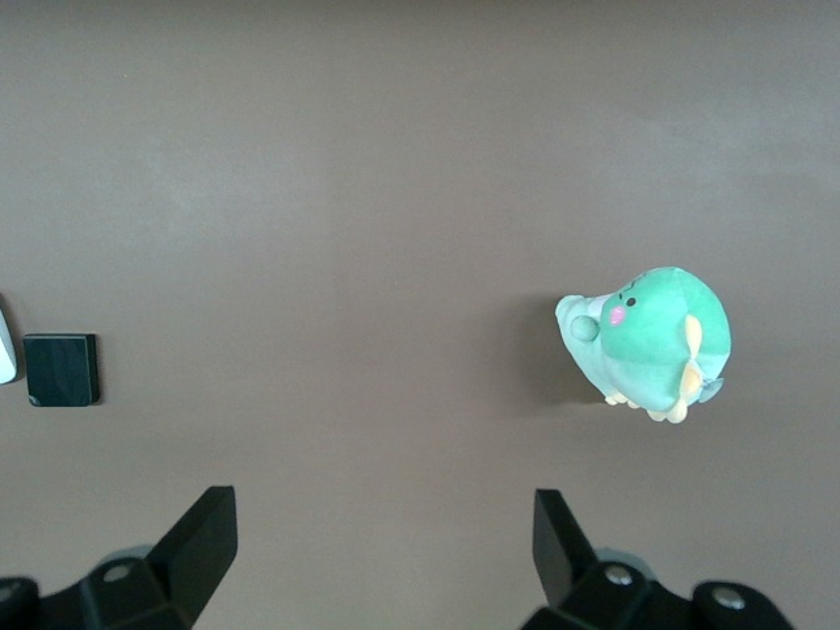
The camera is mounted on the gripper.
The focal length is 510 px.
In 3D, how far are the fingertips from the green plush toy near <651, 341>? roughly 320 mm
